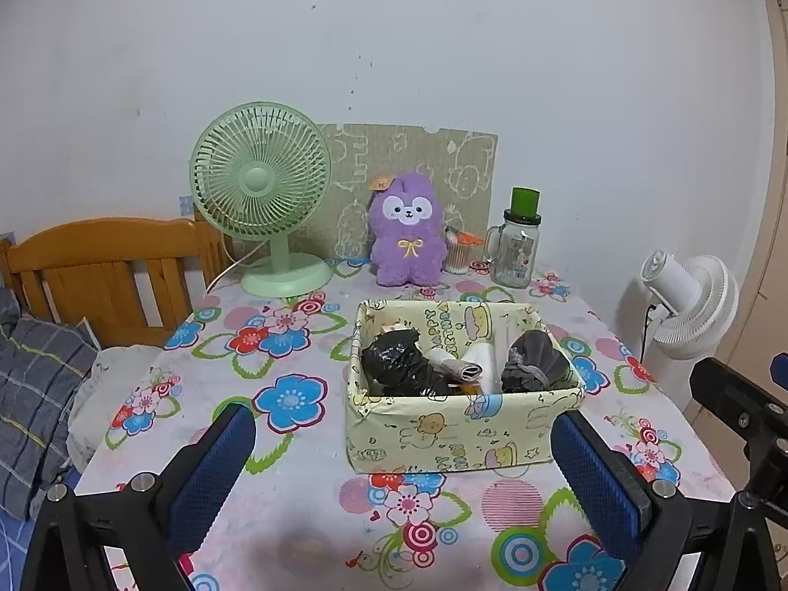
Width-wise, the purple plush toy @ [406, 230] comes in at 13.0 cm.
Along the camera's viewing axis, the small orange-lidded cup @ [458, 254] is 69.2 cm out.
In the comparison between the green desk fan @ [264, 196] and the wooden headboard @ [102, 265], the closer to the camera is the green desk fan.
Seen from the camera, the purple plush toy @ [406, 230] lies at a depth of 62.5 cm.
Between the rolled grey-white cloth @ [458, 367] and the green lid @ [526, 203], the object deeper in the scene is the green lid.
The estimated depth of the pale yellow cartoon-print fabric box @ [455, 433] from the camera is 26.5 cm.
